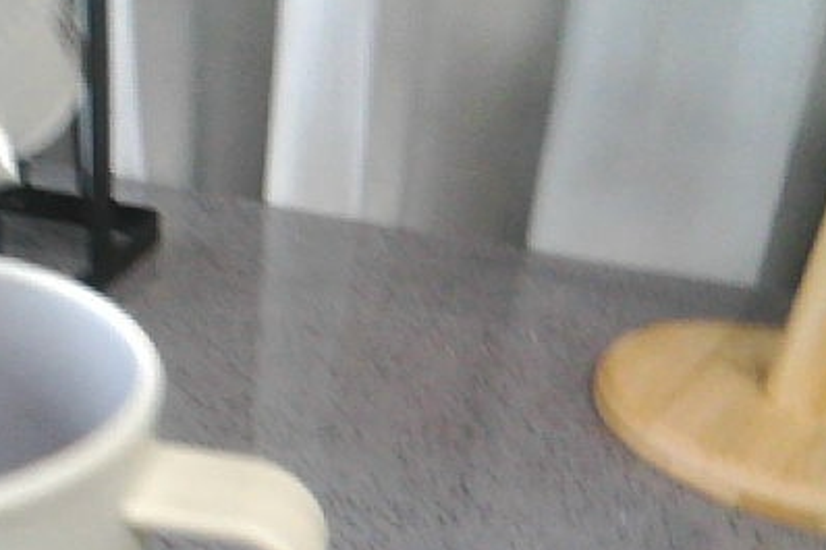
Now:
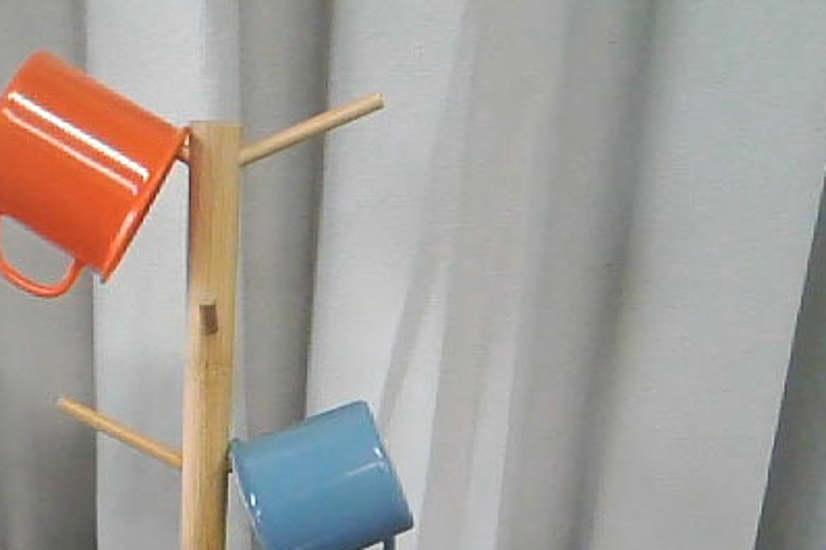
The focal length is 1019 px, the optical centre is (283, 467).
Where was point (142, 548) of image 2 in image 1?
[603, 237]
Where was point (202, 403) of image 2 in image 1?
out of view
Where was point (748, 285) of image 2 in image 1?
out of view
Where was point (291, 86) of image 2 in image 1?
out of view
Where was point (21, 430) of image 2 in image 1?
[458, 58]
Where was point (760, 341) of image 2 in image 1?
out of view
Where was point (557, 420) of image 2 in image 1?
out of view
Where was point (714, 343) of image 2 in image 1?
out of view
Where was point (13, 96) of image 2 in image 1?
out of view
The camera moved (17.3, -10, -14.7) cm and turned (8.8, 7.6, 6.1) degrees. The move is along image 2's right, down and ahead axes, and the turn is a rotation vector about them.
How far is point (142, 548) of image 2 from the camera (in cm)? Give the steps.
Match in image 1: (603, 237)
Lens distortion: small
Corrected for the turn = (603, 237) rotated by (-8.8, -7.6, -6.1) degrees = (437, 378)
Parallax in x = 437 - 142 = 295 px
Pixels from centre = 437 - 283 = 154 px
Depth = (focal length * move right - pixels from centre * move ahead) / parallax = (1019 * 17.3 - 154 * (-14.7)) / 295 = (17628.7 - (-2263.8)) / 295 = 19892.5 / 295 = 67.4 cm
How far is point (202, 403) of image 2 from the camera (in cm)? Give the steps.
Match in image 1: out of view, so can't triangulate
Estimated depth ≈ 46.0 cm
